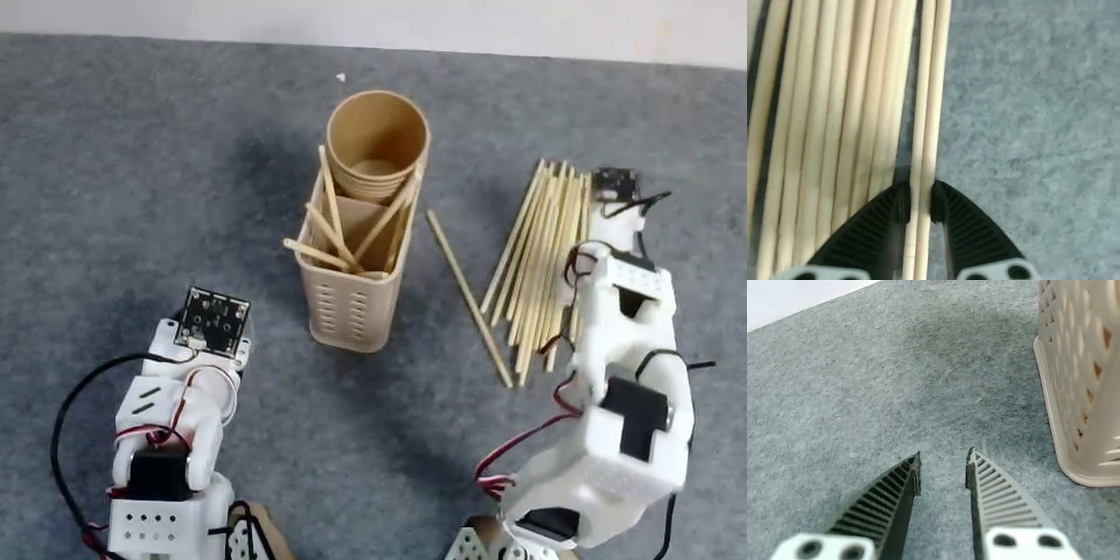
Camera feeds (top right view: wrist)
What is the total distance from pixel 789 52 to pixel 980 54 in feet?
0.286

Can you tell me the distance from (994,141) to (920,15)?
0.070m

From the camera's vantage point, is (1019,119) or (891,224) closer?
(891,224)

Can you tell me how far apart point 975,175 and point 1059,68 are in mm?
70

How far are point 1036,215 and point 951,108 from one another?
0.074m

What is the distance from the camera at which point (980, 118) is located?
13.2 cm

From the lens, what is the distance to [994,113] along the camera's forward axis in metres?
0.132

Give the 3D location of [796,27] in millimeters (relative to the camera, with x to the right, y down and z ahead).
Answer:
(-63, -50, 116)

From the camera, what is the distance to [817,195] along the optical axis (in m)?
0.120

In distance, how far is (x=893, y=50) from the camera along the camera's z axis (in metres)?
0.121

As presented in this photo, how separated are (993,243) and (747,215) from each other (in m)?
0.105

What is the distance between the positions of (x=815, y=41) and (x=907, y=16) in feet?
0.139

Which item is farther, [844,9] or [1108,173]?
[1108,173]

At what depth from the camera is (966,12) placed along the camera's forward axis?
0.125 metres

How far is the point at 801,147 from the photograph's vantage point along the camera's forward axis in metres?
0.120

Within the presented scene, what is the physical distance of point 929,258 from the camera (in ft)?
0.425

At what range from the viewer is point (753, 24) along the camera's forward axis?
0.372 ft

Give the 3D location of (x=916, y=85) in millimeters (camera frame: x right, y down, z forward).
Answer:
(-11, -27, 128)

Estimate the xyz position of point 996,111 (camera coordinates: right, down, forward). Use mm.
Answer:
(29, -14, 132)

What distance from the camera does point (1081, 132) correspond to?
140mm
